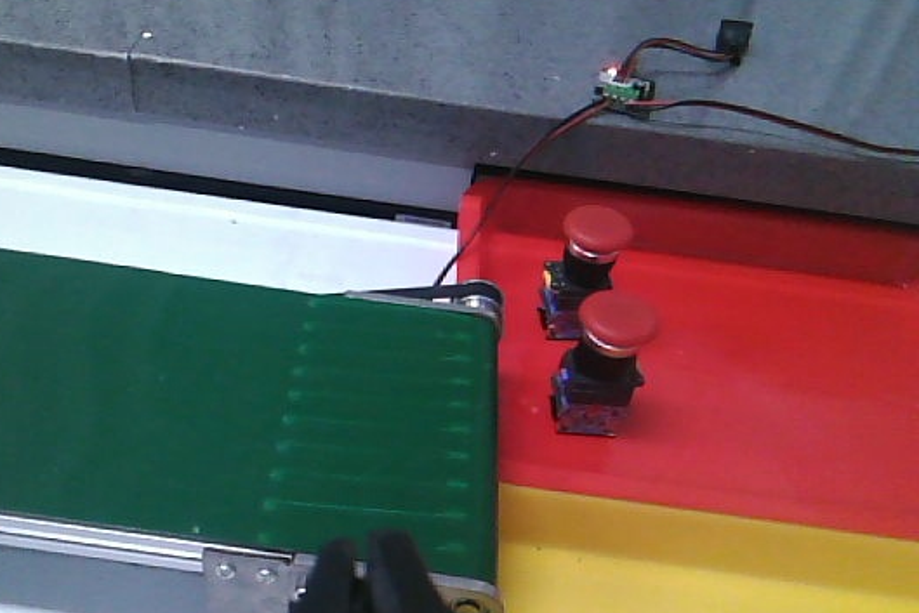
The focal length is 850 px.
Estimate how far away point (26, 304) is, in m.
0.40
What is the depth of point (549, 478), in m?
0.40
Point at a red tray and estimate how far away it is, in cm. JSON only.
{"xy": [777, 403], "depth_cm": 48.9}
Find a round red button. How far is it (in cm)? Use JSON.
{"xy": [600, 230], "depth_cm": 46.6}
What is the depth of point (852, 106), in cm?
54.4
